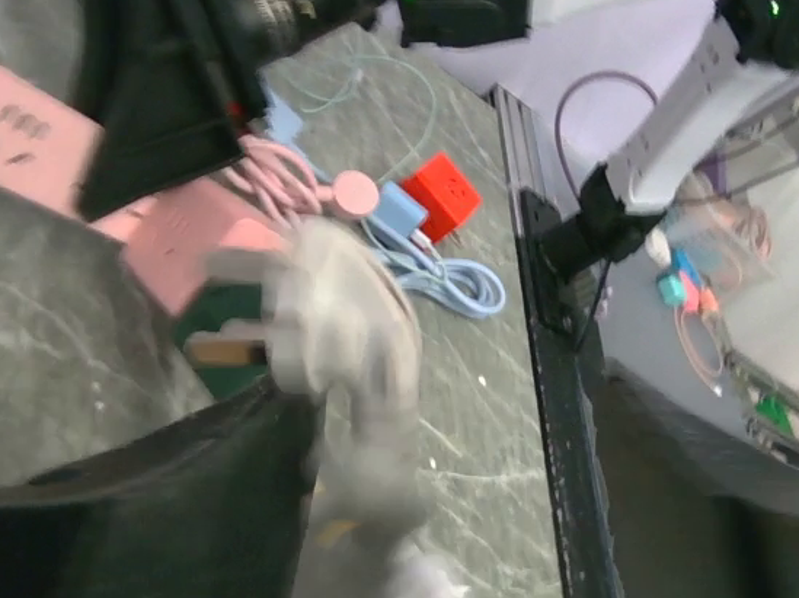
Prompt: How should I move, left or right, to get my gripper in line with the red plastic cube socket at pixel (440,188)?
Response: left

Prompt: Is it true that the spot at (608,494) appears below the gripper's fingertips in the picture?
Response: yes

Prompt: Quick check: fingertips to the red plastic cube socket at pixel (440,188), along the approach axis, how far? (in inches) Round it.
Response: about 13 in

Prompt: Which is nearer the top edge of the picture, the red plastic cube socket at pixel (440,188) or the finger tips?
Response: the red plastic cube socket at pixel (440,188)

